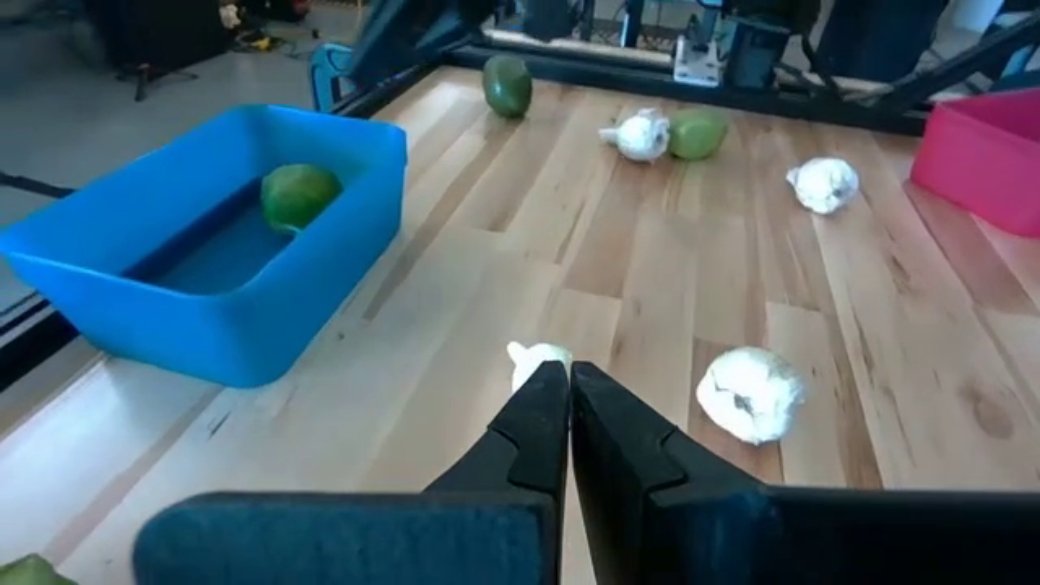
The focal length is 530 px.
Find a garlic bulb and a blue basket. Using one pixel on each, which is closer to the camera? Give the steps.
Garlic bulb: at (753, 387), depth ~ 22.9 cm
Blue basket: at (106, 252), depth ~ 28.0 cm
Depths: 22.9 < 28.0
Closer to the camera: garlic bulb
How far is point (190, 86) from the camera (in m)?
2.865
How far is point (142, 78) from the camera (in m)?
2.853
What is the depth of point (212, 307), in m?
0.213
